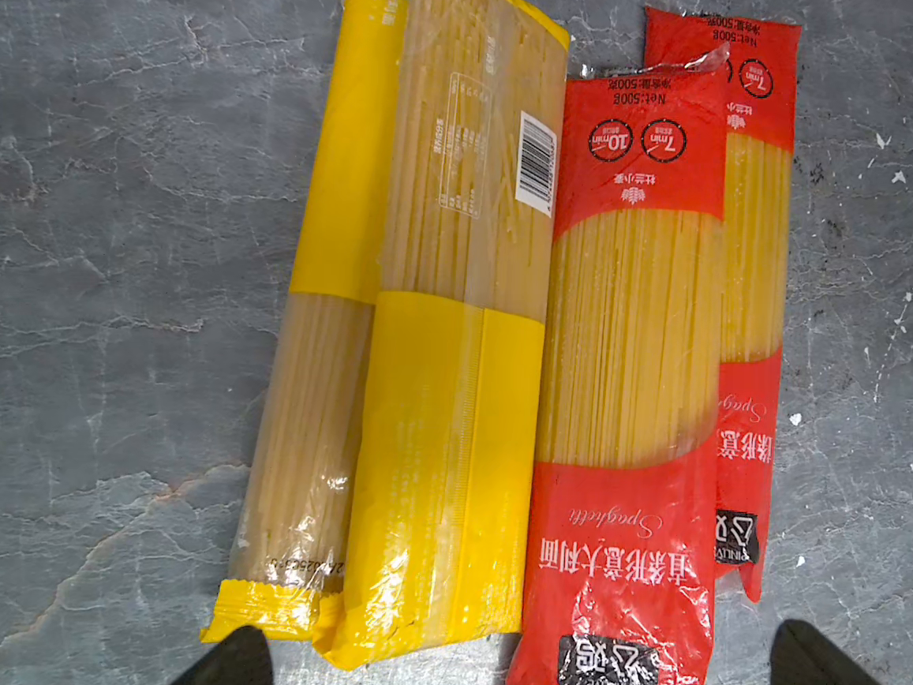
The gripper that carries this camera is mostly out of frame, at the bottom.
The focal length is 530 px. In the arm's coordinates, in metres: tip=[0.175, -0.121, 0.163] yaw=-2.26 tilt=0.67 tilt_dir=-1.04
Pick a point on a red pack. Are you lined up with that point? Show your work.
Red pack: pixel (615, 645)
Going straight down, the gripper lands at: (447, 557)
Offset right in the image ~ 0.069 m
Offset up in the image ~ -0.036 m
Image right, in the arm's axes = (cos(yaw), sin(yaw)) = (cos(-2.26), sin(-2.26)) = (-0.636, -0.772)
Image up, in the arm's axes = (-sin(yaw), cos(yaw)) = (0.772, -0.636)
Move = offset right * image right + offset up * image up = 0.069 * (-0.636, -0.772) + (-0.036) * (0.772, -0.636) = (-0.072, -0.030) m
Goal = tip + move = (0.175, -0.121) + (-0.072, -0.030) = (0.103, -0.151) m
Distance to move = sqrt((-0.072)**2 + (-0.030)**2) = 0.078 m
Lined up (within 0.02 m)? 0.078 >= 0.02, so no
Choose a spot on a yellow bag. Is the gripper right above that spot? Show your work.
Yellow bag: pixel (458, 333)
Going straight down, the gripper lands at: (447, 557)
Offset right in the image ~ 0.002 m
Offset up in the image ~ 0.079 m
Image right, in the arm's axes = (cos(yaw), sin(yaw)) = (cos(-2.26), sin(-2.26)) = (-0.636, -0.772)
Image up, in the arm's axes = (-sin(yaw), cos(yaw)) = (0.772, -0.636)
Move = offset right * image right + offset up * image up = 0.002 * (-0.636, -0.772) + 0.079 * (0.772, -0.636) = (0.060, -0.052) m
Goal = tip + move = (0.175, -0.121) + (0.060, -0.052) = (0.235, -0.173) m
Distance to move = sqrt(0.060**2 + (-0.052)**2) = 0.079 m
Lined up (within 0.02 m)? 0.079 >= 0.02, so no
